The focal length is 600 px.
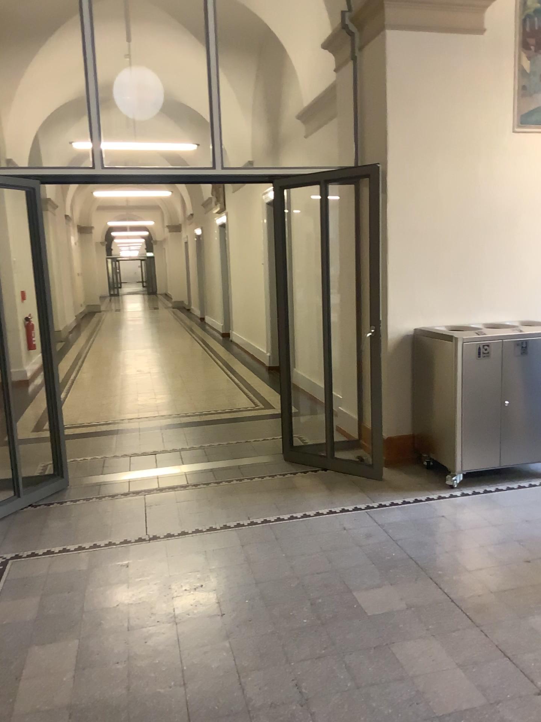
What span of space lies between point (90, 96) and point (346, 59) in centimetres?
198

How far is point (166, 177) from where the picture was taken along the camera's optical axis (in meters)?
4.12

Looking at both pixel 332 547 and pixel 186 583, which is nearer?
pixel 186 583

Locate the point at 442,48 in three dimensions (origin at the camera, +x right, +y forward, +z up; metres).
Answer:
(1.18, 4.07, 2.08)

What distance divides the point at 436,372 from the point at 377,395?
0.54m

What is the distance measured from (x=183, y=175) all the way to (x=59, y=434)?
78.6 inches

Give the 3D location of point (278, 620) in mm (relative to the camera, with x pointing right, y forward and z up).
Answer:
(41, 2545, -1138)

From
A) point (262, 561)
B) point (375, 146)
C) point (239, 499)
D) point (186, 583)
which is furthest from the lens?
point (375, 146)

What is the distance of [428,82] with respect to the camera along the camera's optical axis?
410 cm

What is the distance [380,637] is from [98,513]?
6.59 feet

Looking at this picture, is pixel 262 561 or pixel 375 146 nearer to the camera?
pixel 262 561

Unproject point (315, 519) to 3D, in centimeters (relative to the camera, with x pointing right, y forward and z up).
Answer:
(27, 352, -98)

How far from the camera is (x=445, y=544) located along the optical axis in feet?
10.3

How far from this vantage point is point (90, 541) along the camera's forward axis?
334cm

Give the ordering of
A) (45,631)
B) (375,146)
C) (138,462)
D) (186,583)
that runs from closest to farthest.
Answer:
(45,631) → (186,583) → (375,146) → (138,462)

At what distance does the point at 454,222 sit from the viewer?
4.29 metres

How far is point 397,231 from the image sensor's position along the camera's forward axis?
4.21 m

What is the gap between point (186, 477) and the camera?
14.1 ft

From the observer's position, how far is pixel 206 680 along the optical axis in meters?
2.20

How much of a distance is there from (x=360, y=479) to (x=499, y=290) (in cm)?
175

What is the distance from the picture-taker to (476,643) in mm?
2338

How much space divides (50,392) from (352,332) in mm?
2331

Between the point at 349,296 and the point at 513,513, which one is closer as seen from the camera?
the point at 513,513
